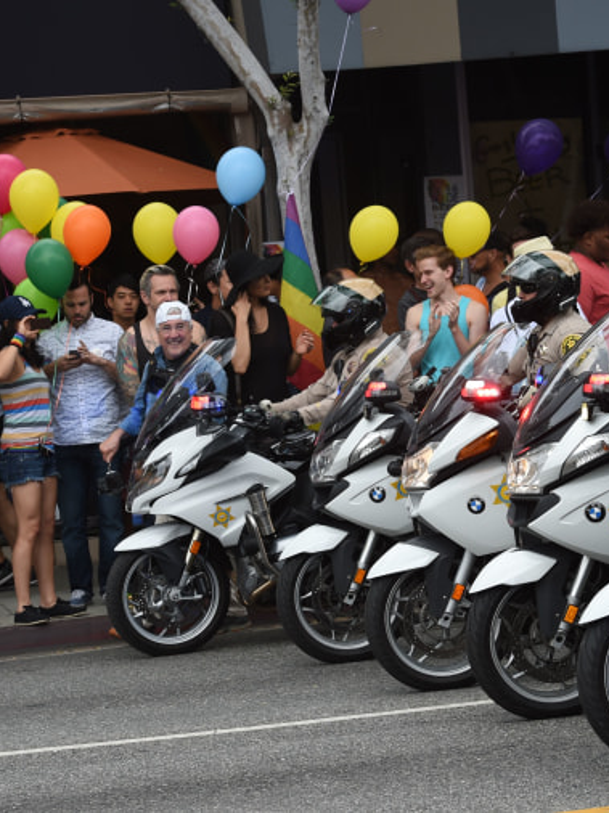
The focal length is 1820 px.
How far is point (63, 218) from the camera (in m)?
11.97
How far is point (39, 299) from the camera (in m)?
11.64
